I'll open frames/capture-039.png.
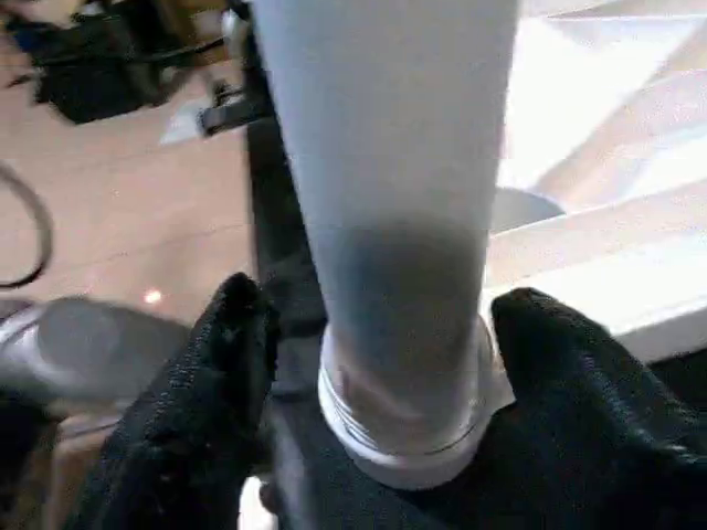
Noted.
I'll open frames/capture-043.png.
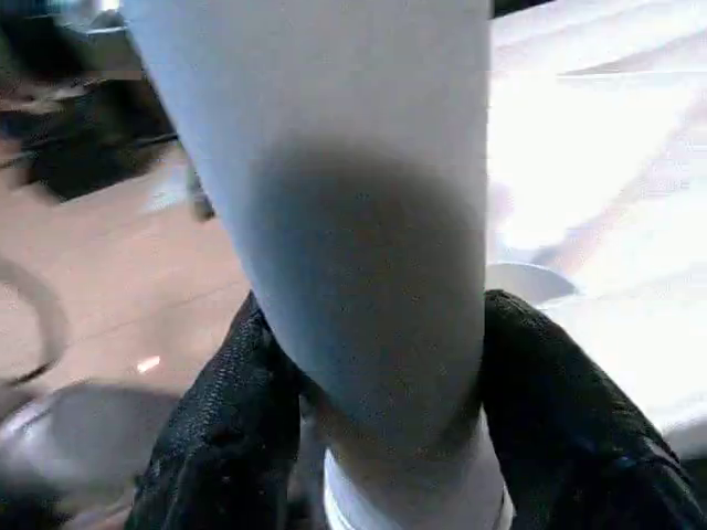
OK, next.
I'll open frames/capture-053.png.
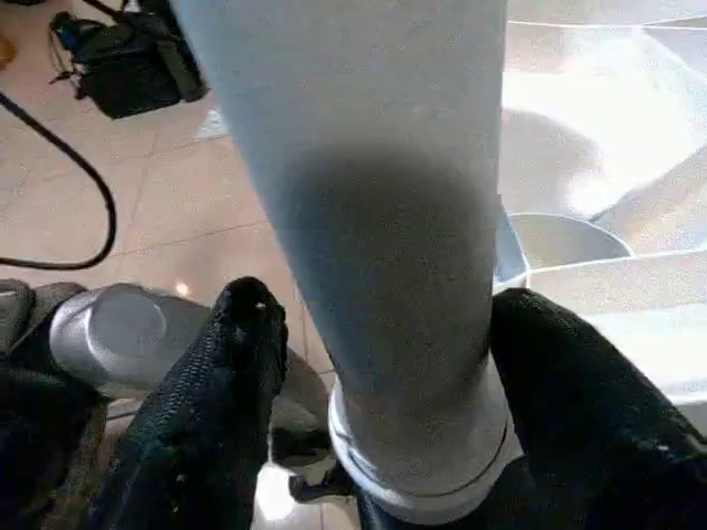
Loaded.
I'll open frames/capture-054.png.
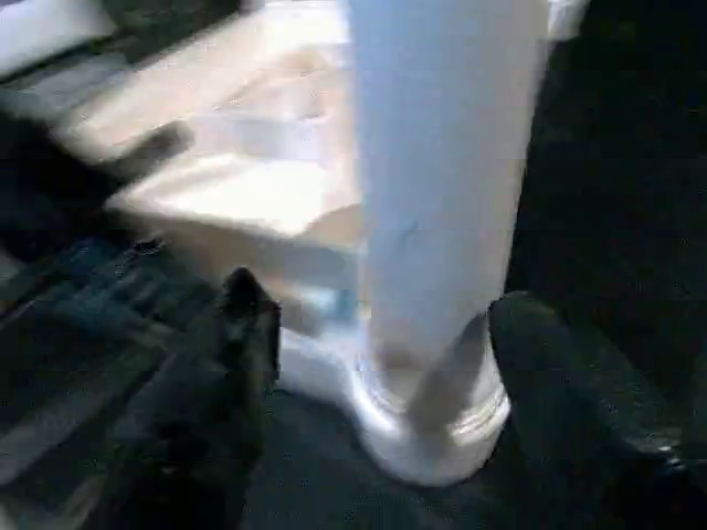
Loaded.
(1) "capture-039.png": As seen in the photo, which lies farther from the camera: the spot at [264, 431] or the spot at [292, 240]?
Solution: spot at [292, 240]
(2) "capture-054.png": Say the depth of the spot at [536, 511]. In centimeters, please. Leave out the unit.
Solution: 15.6
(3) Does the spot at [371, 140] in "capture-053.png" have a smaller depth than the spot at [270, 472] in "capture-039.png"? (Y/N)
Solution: Y
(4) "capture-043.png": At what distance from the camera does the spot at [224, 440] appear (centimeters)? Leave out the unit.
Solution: 6.5
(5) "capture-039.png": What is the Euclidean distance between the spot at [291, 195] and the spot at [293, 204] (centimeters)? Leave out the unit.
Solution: 1.0
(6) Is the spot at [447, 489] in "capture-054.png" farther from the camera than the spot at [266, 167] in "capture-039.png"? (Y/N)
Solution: N
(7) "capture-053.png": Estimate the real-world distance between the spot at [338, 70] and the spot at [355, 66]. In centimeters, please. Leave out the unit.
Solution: 0.2
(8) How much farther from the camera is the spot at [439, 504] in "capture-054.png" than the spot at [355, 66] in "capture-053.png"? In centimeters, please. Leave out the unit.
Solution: 11.1
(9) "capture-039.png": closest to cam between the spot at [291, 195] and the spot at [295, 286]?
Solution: spot at [295, 286]
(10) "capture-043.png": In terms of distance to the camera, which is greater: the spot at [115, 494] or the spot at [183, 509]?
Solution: spot at [115, 494]
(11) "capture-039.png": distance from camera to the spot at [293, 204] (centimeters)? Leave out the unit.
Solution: 28.2
